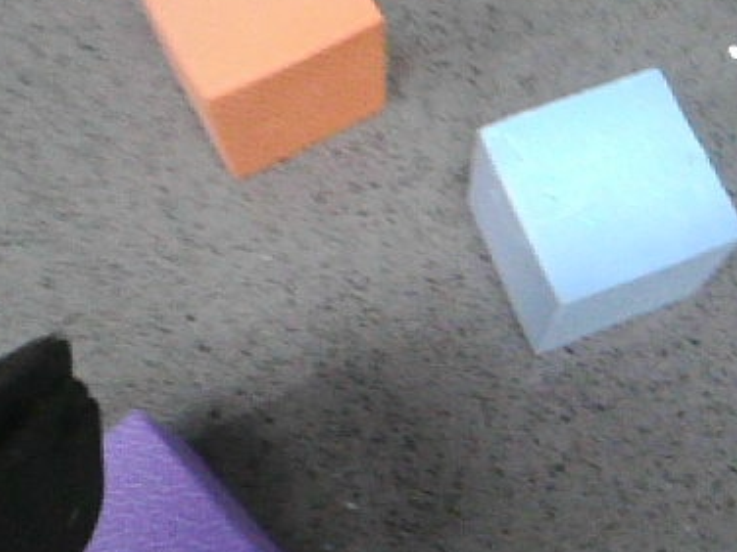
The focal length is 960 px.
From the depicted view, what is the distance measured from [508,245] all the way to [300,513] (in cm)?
10.3

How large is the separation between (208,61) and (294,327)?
0.295 ft

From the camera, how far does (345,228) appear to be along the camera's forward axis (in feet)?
1.086

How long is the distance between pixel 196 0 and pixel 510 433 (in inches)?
6.50

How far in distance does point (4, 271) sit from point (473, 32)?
7.18 inches

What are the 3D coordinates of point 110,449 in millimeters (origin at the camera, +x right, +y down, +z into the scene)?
(-63, 42, 250)

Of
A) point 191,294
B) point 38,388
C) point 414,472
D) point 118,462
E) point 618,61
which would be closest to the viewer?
point 38,388

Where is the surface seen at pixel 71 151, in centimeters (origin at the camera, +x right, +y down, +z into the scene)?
(-10.2, -4.4, 34.5)

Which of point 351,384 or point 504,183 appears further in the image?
point 351,384

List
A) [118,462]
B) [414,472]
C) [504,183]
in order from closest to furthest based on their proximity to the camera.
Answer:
1. [118,462]
2. [504,183]
3. [414,472]

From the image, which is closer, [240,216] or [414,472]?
[414,472]

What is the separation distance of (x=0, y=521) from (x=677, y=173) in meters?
0.228

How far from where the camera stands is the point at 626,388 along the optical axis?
0.309 meters

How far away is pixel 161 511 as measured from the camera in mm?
245

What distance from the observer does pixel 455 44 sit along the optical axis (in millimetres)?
353

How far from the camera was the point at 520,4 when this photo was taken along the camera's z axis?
357 millimetres

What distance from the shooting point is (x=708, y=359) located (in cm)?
31.1

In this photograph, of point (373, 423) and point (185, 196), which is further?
point (185, 196)

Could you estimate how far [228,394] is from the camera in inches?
12.32

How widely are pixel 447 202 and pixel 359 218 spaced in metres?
0.031

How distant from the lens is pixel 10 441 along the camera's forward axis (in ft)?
0.279

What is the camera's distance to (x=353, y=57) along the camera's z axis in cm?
30.1

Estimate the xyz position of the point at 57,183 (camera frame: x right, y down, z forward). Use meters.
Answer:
(-0.105, -0.032, 0.341)
